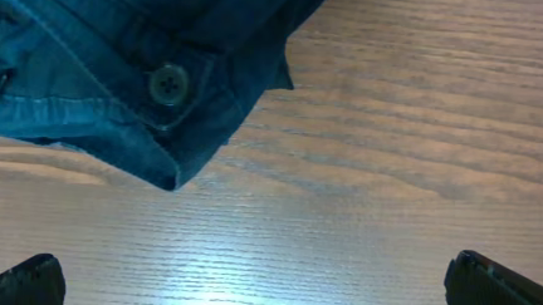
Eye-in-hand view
Input: Current distance from fingertips to the dark navy denim garment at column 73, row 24?
Output: Approx. 11.6 centimeters.
